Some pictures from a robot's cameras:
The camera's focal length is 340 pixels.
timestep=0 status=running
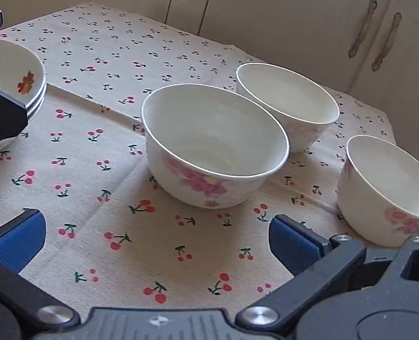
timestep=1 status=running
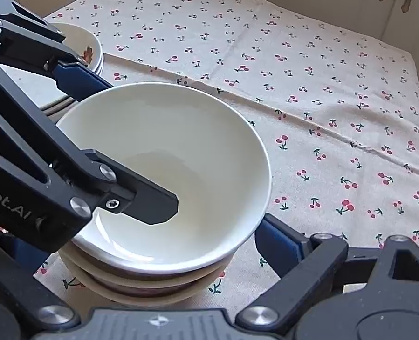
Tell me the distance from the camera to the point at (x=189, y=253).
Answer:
16.4 cm.
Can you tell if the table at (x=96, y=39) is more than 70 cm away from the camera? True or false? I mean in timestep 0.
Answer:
False.
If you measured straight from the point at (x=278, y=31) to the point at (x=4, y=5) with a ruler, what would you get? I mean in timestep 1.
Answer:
42.2 cm.
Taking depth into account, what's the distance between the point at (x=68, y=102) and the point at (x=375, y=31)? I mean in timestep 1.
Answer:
73.5 cm.
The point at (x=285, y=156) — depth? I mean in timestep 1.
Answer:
31.4 cm.
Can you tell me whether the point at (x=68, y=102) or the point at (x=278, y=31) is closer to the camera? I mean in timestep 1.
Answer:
The point at (x=68, y=102).
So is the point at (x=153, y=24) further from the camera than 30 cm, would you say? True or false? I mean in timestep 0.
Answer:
True.
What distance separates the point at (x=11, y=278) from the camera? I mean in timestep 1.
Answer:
6.4 cm.
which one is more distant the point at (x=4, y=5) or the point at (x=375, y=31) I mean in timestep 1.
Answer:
The point at (x=375, y=31).
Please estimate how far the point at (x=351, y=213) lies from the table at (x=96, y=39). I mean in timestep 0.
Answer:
37.8 cm.
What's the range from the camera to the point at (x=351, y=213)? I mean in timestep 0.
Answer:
26.5 cm.
